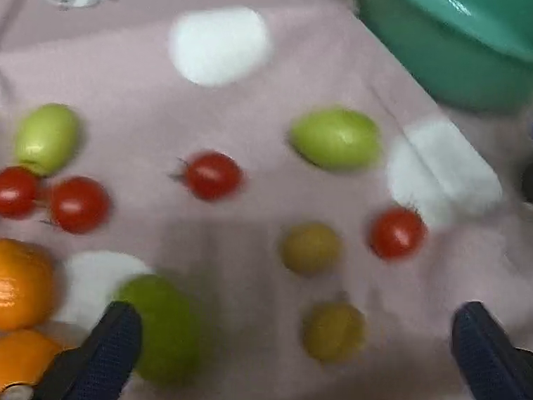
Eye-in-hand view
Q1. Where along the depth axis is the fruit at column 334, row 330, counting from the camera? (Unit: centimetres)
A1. 17.8

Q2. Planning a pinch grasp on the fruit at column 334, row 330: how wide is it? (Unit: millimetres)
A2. 28

